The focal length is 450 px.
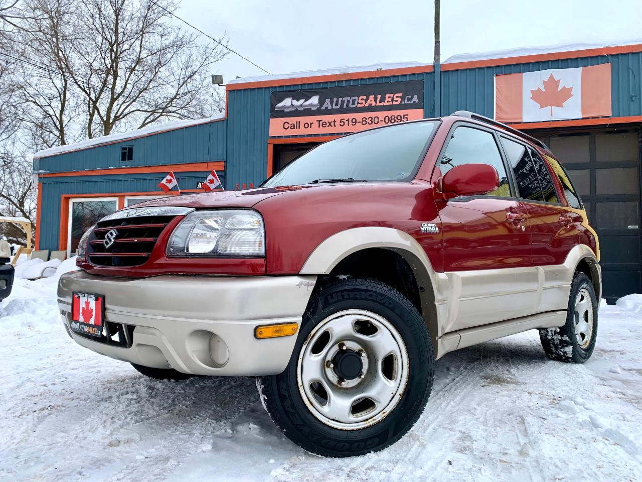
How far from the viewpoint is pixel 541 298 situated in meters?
3.13

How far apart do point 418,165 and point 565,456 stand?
156 centimetres

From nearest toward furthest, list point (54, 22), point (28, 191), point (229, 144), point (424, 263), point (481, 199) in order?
1. point (424, 263)
2. point (481, 199)
3. point (229, 144)
4. point (54, 22)
5. point (28, 191)

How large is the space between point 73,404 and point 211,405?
2.68 ft

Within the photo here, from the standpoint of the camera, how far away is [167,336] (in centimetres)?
176

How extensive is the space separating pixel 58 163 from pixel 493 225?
14.4 metres

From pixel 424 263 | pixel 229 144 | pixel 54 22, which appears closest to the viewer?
pixel 424 263

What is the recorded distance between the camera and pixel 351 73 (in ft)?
34.2

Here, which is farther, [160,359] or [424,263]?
[424,263]

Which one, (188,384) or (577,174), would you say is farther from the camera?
(577,174)

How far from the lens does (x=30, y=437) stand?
7.05ft

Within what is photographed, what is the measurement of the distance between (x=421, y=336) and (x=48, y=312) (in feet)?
16.8

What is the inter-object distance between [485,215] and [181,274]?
70.3 inches

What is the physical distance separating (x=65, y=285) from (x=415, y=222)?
1818mm

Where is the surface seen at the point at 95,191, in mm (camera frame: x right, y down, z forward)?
(-6749, -1476, 13297)

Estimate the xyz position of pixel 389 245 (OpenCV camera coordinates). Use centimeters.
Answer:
(32, 2, 209)

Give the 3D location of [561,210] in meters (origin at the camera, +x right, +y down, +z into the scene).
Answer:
(1.94, -0.25, 3.60)

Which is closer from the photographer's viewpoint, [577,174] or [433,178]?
[433,178]

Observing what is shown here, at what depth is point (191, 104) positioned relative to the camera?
23.0 metres

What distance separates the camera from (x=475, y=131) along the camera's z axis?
3.05 m

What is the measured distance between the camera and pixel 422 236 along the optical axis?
224 cm

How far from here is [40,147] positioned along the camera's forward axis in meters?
22.2

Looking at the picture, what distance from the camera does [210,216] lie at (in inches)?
74.7
